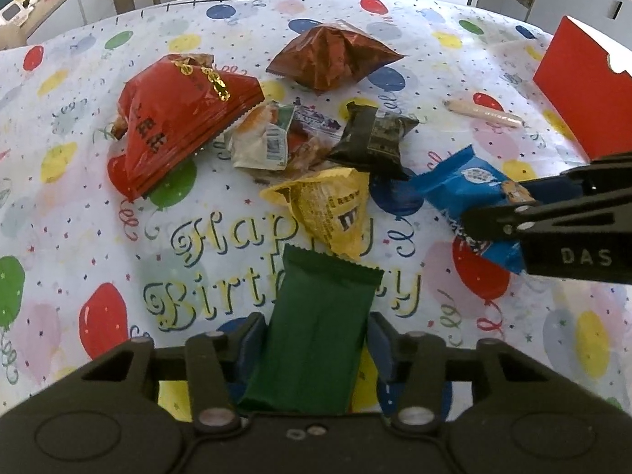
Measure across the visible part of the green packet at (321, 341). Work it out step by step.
Real size ≈ 4.2 cm
Endpoints: (268, 328), (361, 352)
Apparent size = √((361 - 268)² + (352 - 328)²) = 96 px
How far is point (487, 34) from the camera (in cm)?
39.7
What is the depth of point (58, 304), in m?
0.158
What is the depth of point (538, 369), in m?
0.070
